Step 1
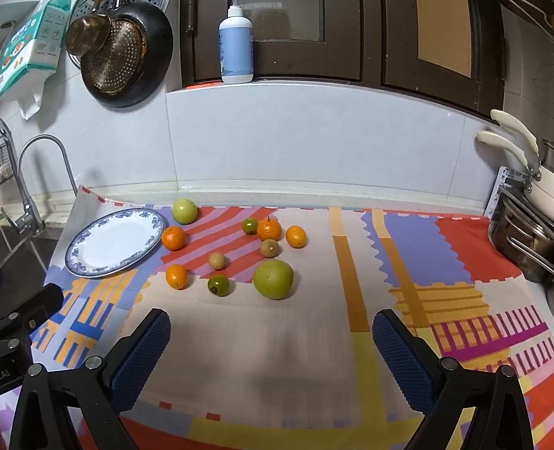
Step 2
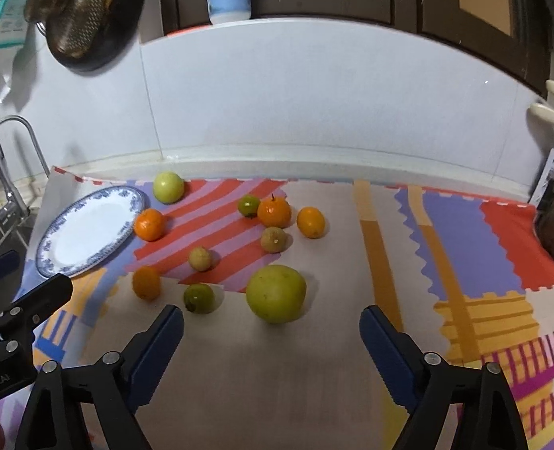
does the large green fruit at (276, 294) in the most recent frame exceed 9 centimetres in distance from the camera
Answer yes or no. yes
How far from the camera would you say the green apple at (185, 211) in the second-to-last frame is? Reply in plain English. It's roughly 42.9 centimetres from the lens.
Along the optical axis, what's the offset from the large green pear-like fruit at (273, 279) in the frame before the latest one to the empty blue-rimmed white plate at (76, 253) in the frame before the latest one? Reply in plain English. It's 6.8 centimetres deeper.
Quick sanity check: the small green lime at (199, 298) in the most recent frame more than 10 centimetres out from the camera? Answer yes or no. yes
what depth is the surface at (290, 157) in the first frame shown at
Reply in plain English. That's 43.8 centimetres.
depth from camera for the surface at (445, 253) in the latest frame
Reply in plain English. About 25.3 centimetres.
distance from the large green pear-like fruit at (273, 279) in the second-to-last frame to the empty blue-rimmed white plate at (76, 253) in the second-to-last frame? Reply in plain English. 38.1 centimetres
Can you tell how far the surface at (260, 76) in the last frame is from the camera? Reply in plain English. The depth is 27.9 centimetres.
